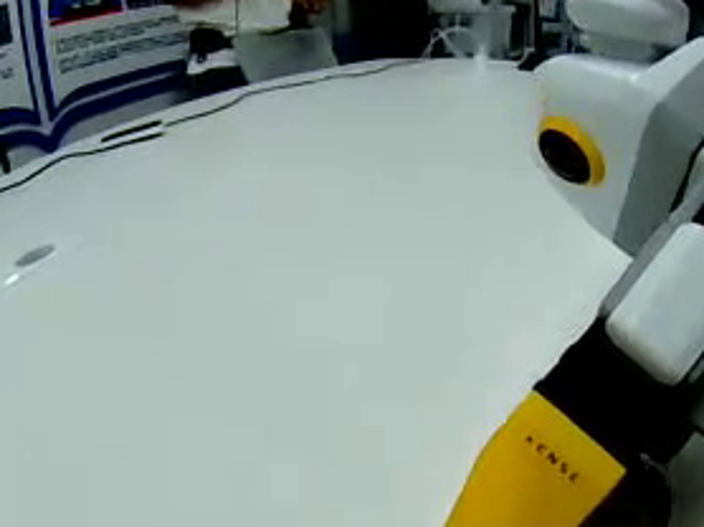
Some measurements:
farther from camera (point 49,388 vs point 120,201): point 120,201
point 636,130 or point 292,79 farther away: point 292,79
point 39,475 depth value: 184 mm
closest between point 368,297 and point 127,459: point 127,459
